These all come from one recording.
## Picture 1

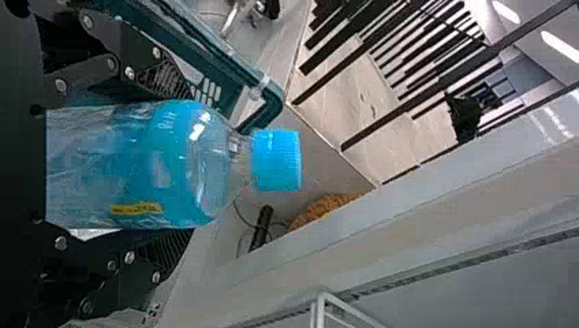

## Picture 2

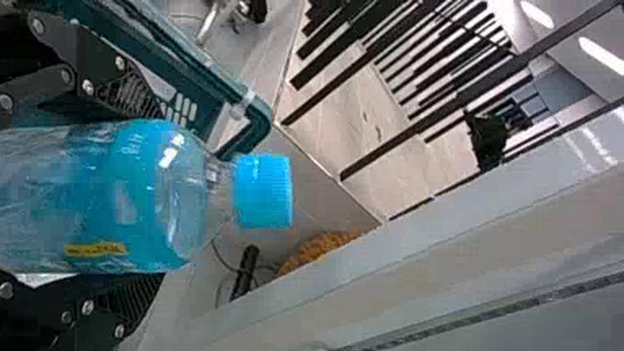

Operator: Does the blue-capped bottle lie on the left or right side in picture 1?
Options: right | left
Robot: left
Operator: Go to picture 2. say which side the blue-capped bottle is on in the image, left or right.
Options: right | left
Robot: left
